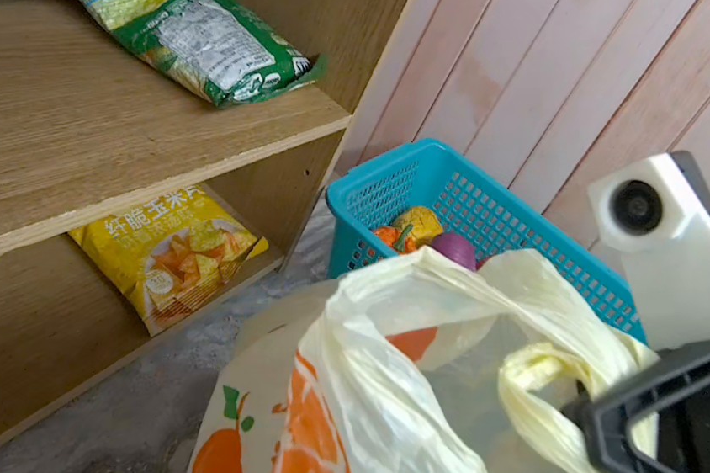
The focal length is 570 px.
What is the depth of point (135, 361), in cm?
41.1
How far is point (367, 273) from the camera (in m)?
0.169
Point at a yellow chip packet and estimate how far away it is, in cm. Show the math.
Pixel: (168, 250)
Edge pixels: (116, 286), (216, 202)
Apparent span = sqrt((216 - 116)**2 + (286 - 202)**2) = 131 px
Physical span ~ 10.7 cm
Distance from the camera = focal length * physical span / apparent span = 570 * 10.7 / 131 = 46.6 cm
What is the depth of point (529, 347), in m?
0.173
